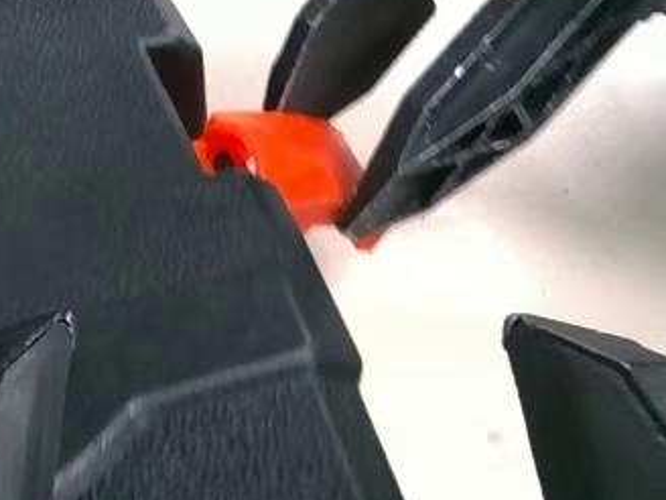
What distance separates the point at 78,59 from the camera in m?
0.148

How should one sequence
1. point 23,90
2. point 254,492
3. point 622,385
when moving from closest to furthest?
point 622,385, point 254,492, point 23,90

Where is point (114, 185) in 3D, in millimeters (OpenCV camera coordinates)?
(-36, -11, 130)

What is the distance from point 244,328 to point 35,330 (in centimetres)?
3.5

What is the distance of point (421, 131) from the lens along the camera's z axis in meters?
0.150

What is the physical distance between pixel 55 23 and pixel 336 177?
0.062 metres

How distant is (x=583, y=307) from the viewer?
0.648 feet

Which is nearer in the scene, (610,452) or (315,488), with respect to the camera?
(610,452)

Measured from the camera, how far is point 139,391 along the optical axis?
10.6 centimetres

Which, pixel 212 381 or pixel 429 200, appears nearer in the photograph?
pixel 212 381

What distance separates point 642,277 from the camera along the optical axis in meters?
0.213

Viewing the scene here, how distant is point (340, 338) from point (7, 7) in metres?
0.094

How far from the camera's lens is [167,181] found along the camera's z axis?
13.3 cm

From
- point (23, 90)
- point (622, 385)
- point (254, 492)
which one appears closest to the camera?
point (622, 385)

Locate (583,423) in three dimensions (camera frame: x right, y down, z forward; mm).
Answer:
(26, 18, 85)

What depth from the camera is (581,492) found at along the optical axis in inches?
3.34

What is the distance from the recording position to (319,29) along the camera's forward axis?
175mm

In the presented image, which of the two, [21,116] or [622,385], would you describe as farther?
[21,116]

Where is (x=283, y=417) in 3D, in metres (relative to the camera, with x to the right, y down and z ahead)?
(-0.007, 0.024, 0.112)

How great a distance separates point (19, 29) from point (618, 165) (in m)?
0.172

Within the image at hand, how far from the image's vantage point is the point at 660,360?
0.083m

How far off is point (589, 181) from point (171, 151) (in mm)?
140
